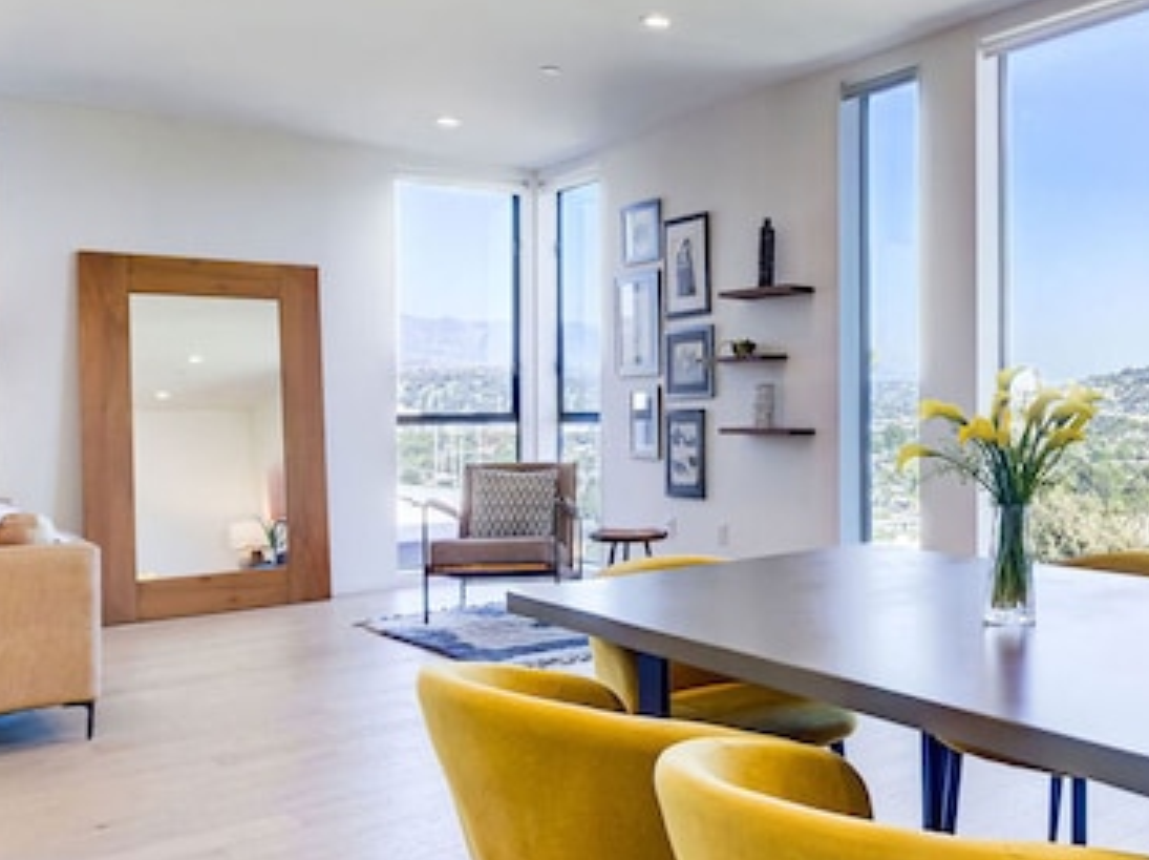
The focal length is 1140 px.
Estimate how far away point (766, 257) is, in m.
5.99
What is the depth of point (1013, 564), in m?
1.74
